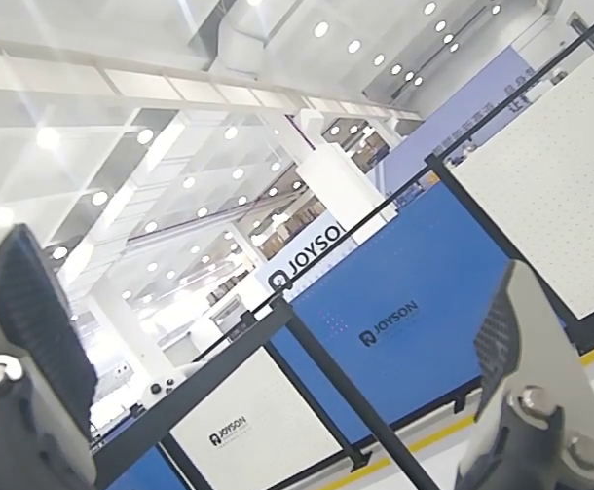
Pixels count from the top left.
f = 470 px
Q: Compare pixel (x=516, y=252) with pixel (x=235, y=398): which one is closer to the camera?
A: pixel (x=516, y=252)
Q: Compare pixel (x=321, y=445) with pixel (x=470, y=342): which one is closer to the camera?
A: pixel (x=470, y=342)
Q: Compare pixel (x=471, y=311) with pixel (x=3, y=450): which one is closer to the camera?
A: pixel (x=3, y=450)
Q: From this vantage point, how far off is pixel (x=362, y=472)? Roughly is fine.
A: 2.8 meters
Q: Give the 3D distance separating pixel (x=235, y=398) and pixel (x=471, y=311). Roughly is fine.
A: 1.6 meters
